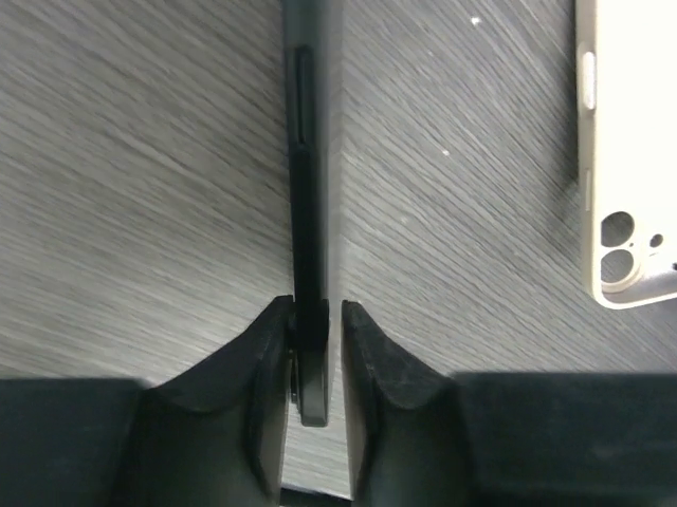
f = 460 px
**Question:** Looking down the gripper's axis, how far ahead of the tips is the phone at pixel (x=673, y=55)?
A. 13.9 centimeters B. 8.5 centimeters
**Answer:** B

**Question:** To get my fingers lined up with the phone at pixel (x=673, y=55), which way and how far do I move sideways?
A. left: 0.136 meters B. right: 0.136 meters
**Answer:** B

